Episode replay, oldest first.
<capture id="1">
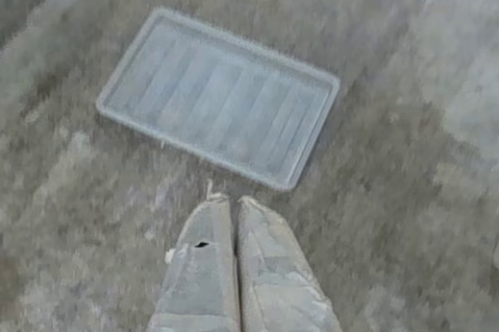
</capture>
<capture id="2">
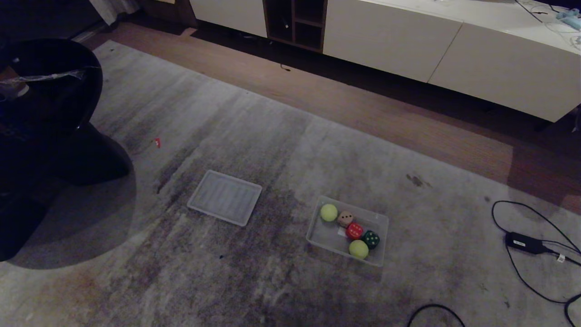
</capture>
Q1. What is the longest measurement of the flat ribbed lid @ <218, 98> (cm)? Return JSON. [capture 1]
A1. {"estimate_cm": 27.5}

